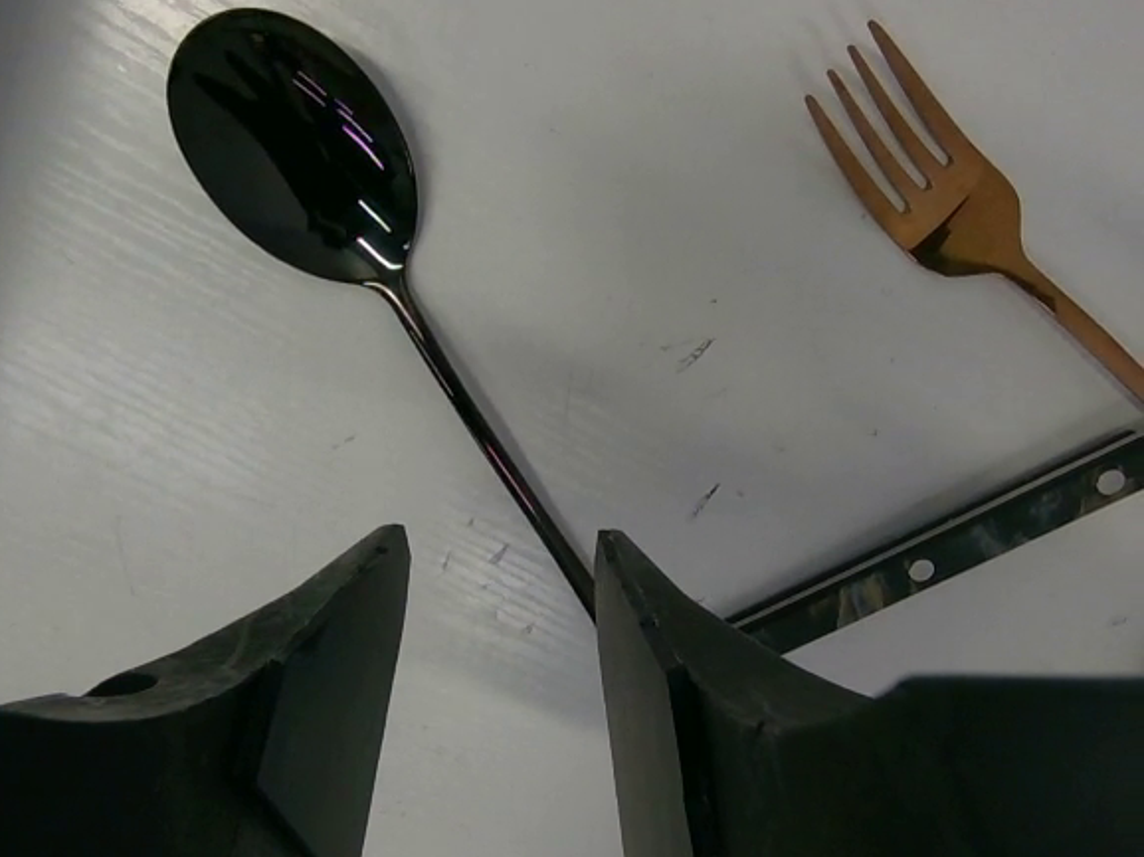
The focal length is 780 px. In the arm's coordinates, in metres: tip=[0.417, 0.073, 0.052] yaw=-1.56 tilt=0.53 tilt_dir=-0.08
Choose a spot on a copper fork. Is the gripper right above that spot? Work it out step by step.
Copper fork: pixel (956, 222)
Spot straight below the gripper: (496, 474)
Offset right in the image ~ 0.100 m
Offset up in the image ~ 0.058 m
Image right, in the arm's axes = (cos(yaw), sin(yaw)) = (cos(-1.56), sin(-1.56)) = (0.011, -1.000)
Image up, in the arm's axes = (-sin(yaw), cos(yaw)) = (1.000, 0.011)
Move = offset right * image right + offset up * image up = 0.100 * (0.011, -1.000) + 0.058 * (1.000, 0.011) = (0.059, -0.099) m
Target = tip + move = (0.417, 0.073) + (0.059, -0.099) = (0.476, -0.026) m
Length of the move = sqrt(0.059**2 + (-0.099)**2) = 0.115 m
Lined up (within 0.02 m)? 0.115 >= 0.02, so no
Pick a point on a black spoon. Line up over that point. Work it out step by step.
Black spoon: pixel (287, 135)
Spot straight below the gripper: (496, 474)
Offset right in the image ~ -0.038 m
Offset up in the image ~ 0.073 m
Image right, in the arm's axes = (cos(yaw), sin(yaw)) = (cos(-1.56), sin(-1.56)) = (0.011, -1.000)
Image up, in the arm's axes = (-sin(yaw), cos(yaw)) = (1.000, 0.011)
Move = offset right * image right + offset up * image up = -0.038 * (0.011, -1.000) + 0.073 * (1.000, 0.011) = (0.073, 0.039) m
Target = tip + move = (0.417, 0.073) + (0.073, 0.039) = (0.490, 0.112) m
Length of the move = sqrt(0.073**2 + 0.039**2) = 0.083 m
Lined up before the move (within 0.02 m)? 0.083 >= 0.02, so no
